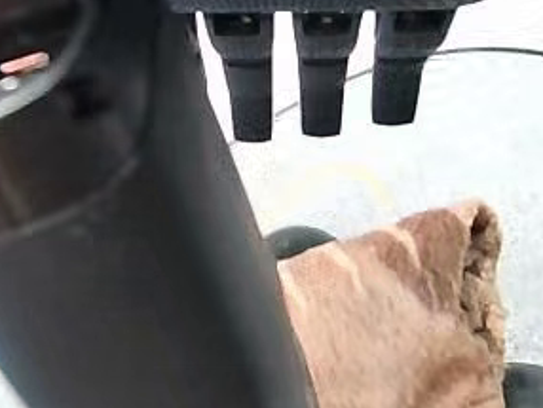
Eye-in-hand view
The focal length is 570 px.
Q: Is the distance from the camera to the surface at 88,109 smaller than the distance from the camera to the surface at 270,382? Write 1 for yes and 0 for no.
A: 1
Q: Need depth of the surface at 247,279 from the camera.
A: Roughly 0.075m.
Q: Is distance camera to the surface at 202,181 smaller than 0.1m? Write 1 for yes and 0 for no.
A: 1
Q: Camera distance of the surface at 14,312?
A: 0.061m, roughly.
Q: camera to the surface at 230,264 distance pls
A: 0.071m, roughly.
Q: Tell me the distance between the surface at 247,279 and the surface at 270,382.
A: It comes to 0.016m.
